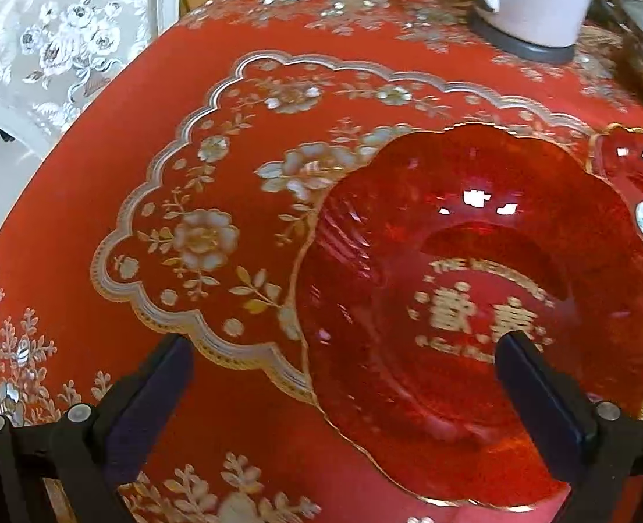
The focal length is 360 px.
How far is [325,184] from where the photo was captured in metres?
0.238

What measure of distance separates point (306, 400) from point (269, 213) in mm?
120

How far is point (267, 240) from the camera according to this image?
0.224m

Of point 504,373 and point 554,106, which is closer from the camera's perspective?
point 504,373

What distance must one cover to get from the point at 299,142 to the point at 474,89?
163mm

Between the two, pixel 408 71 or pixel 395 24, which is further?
pixel 395 24

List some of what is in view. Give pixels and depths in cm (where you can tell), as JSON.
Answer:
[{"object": "red tablecloth", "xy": [244, 23], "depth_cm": 35.7}, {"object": "large red glass plate", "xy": [478, 303]}, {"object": "ornate white chair", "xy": [65, 35], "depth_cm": 43.8}]

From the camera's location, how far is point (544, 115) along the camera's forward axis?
9.86 inches

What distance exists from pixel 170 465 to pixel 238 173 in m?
0.200

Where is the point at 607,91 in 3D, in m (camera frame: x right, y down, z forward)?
(0.308, -0.177, 0.262)

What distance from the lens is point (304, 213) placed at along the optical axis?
230mm

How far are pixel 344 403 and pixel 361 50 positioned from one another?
12.29 inches

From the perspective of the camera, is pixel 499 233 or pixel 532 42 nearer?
pixel 499 233

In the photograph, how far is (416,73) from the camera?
0.928 feet

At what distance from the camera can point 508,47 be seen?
29.0 cm

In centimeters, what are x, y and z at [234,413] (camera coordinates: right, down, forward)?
(-4.8, 8.4, 18.1)

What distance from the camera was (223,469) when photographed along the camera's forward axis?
0.553 feet

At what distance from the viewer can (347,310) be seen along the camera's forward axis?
179 millimetres
